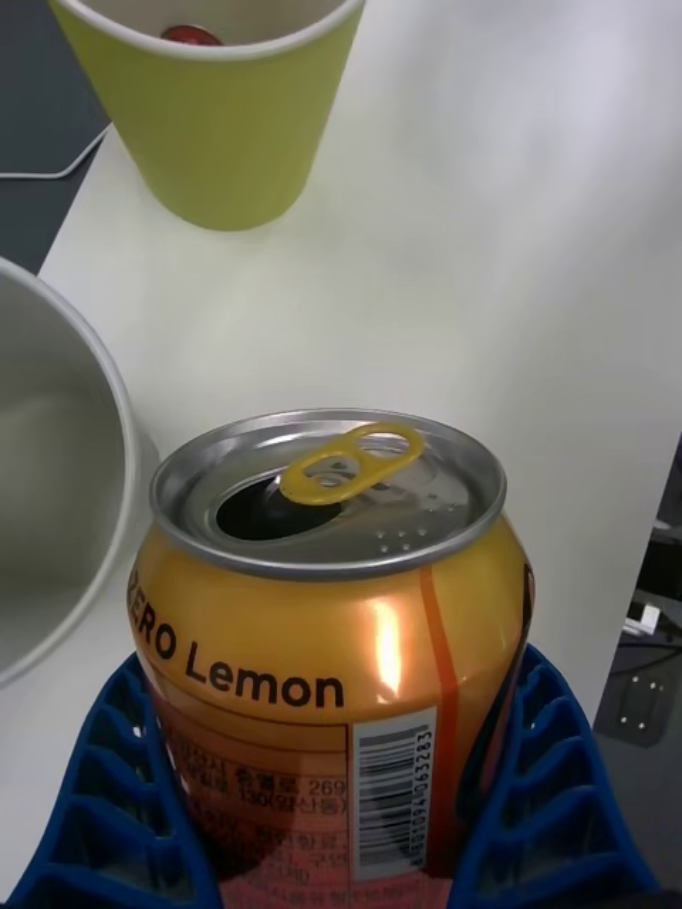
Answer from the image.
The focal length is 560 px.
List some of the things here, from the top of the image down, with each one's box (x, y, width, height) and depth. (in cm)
green paper cup: [50, 0, 314, 230]; 33.7 cm
red round object: [162, 26, 61, 21]; 45.0 cm

